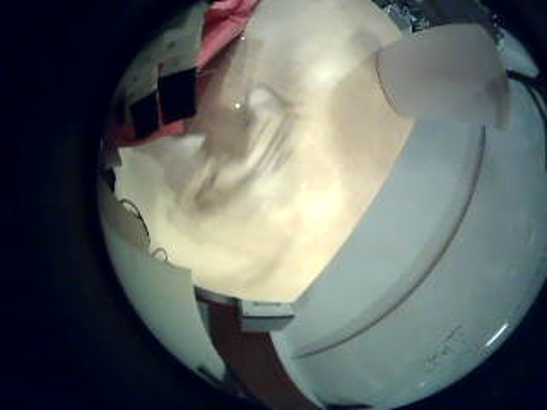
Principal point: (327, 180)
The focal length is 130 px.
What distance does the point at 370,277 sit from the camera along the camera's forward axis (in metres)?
0.55

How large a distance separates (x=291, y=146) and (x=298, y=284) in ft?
1.01

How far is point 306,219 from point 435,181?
65.2cm

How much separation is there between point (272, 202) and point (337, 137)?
13.3 centimetres

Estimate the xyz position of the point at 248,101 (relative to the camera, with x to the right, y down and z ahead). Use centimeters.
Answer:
(-9.3, -9.2, 12.0)

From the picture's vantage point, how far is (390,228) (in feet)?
1.97

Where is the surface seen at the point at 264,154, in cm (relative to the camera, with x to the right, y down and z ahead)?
(-8.0, -3.2, 14.8)

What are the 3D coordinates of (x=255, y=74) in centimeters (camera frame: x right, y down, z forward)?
(-8.7, -12.7, 11.1)

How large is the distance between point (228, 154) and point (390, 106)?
11.00 inches

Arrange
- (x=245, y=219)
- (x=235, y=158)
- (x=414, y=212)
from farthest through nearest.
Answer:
(x=414, y=212) → (x=245, y=219) → (x=235, y=158)

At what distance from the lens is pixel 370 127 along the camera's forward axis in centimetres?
20.5

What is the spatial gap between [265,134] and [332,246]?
0.796ft

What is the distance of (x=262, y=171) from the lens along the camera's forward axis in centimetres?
15.3

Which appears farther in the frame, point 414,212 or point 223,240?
point 414,212

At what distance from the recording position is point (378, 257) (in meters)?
0.57

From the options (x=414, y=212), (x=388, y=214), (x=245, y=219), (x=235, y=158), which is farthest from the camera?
(x=388, y=214)

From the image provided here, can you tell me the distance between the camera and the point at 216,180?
0.419ft

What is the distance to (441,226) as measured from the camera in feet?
1.40

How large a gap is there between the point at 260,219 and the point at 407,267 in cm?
64.0

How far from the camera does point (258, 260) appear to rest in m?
0.19

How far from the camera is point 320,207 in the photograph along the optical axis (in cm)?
20.9

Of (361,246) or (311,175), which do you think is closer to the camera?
(311,175)

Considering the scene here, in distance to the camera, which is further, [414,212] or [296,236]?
[414,212]
